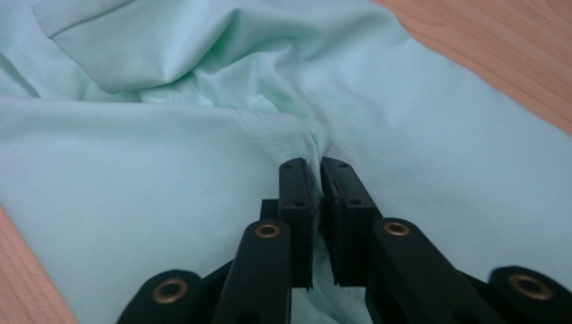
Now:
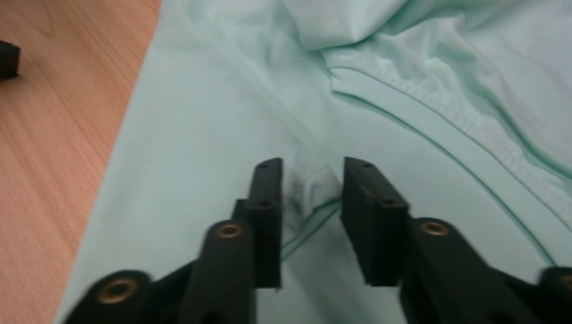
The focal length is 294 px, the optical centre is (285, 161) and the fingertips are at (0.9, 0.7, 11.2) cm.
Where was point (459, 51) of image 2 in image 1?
[278, 90]
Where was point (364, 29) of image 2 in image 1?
[176, 68]
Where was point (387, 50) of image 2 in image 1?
[207, 89]
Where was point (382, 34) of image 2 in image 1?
[201, 72]
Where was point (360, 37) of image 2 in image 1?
[173, 77]
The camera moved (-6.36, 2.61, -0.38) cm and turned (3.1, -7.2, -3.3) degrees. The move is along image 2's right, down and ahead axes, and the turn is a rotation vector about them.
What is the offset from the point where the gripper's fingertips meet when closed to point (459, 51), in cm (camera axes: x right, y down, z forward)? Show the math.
In image 1: (278, 90)
Lens distortion: small
With the camera's turn undone = (278, 90) rotated by (-3.1, 7.2, 3.3) degrees = (319, 107)
Shift in x = 319 - 459 = -140 px
Pixels from centre = 319 - 285 = 34 px
Depth = (focal length * move right - pixels from centre * move ahead) / shift = (294 * (-6.36) - 34 * (-0.38)) / (-140) = (-1869.84 - (-12.92)) / (-140) = -1856.92 / (-140) = 13.3 cm
Right of the camera = (x - centre x) * depth / focal length = (459 - 285) * 13.3 / 294 = 7.9 cm
Down from the camera = (y - centre y) * depth / focal length = (51 - 161) * 13.3 / 294 = -5.0 cm
From the fingertips = (right, down, depth) - fingertips = (7.9, -5.0, 13.3) - (0.9, 0.7, 11.2) = (7.0, -5.7, 2.1) cm
Between the fingers? no
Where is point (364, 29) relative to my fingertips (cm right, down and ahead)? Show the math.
In image 1: (176, 68)
Lens distortion: small
With the camera's turn undone = (176, 68) rotated by (-3.1, 7.2, 3.3) degrees = (222, 83)
Shift in x = 222 - 364 = -142 px
Pixels from centre = 222 - 285 = -63 px
Depth = (focal length * move right - pixels from centre * move ahead) / shift = (294 * (-6.36) - (-63) * (-0.38)) / (-142) = (-1869.84 - 23.94) / (-142) = -1893.78 / (-142) = 13.3 cm
Right of the camera = (x - centre x) * depth / focal length = (364 - 285) * 13.3 / 294 = 3.6 cm
Down from the camera = (y - centre y) * depth / focal length = (29 - 161) * 13.3 / 294 = -6.0 cm
From the fingertips = (right, down, depth) - fingertips = (3.6, -6.0, 13.3) - (0.9, 0.7, 11.2) = (2.7, -6.7, 2.1) cm
Between the fingers? no
